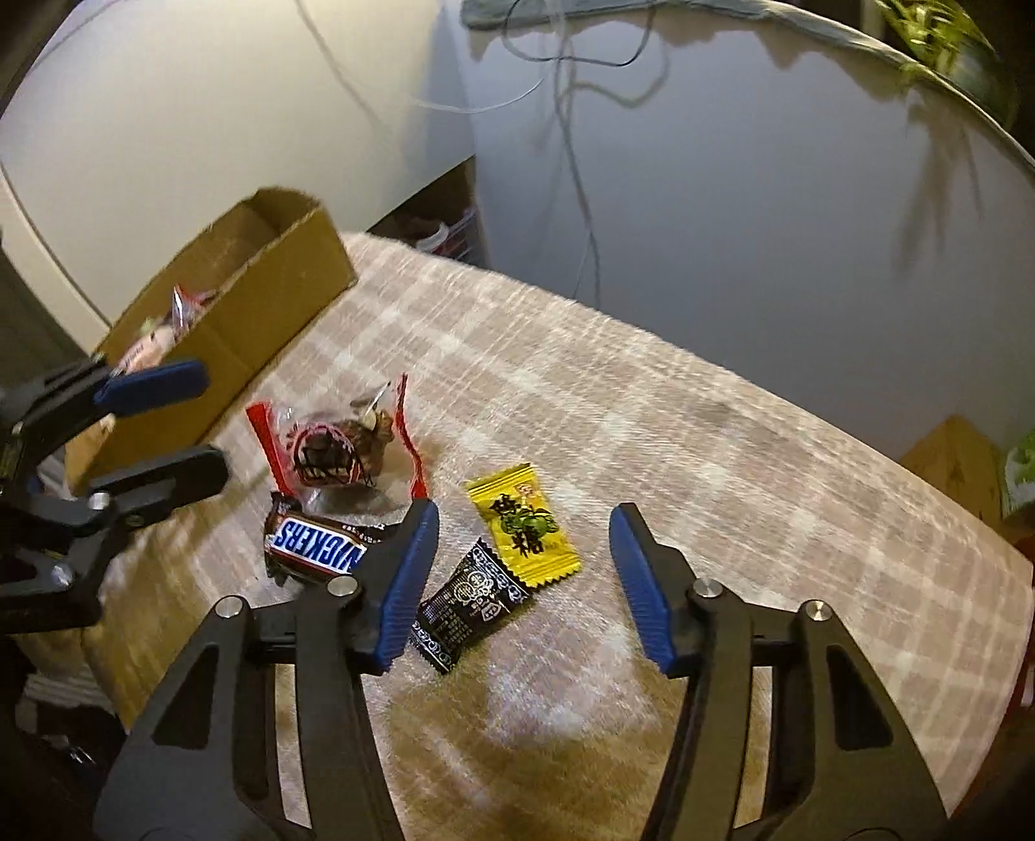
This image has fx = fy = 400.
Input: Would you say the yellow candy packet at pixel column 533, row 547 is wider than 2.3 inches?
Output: No.
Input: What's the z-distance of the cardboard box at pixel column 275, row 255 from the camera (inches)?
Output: About 7 inches.
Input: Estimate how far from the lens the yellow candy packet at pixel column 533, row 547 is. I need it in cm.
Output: About 14 centimeters.
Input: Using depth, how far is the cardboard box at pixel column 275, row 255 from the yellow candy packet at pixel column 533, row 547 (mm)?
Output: About 206 millimeters.
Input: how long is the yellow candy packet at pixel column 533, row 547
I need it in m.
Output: About 0.05 meters.
